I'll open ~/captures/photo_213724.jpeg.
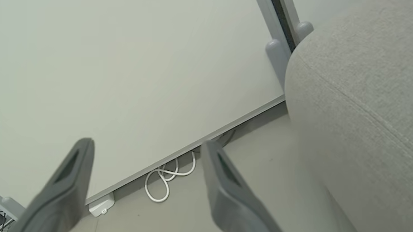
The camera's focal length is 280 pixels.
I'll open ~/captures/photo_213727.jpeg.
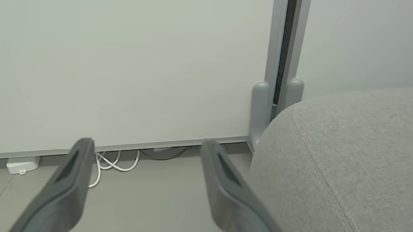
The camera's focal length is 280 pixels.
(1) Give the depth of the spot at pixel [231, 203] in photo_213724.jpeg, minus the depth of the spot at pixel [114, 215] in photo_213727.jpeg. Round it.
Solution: -57 centimeters.
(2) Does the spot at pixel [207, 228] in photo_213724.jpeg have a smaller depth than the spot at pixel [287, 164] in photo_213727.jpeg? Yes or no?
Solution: No.
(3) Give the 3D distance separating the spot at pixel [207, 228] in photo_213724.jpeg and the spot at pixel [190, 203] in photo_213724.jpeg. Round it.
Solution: 11 centimeters.
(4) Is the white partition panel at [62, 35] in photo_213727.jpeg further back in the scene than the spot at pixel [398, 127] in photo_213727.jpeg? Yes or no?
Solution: Yes.
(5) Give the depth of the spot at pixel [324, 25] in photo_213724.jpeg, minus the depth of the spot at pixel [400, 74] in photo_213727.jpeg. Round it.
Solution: -29 centimeters.
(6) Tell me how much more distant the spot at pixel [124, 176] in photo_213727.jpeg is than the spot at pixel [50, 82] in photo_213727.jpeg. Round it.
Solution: 13 centimeters.
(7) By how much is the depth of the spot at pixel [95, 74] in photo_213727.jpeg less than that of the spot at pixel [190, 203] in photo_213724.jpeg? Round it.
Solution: 13 centimeters.
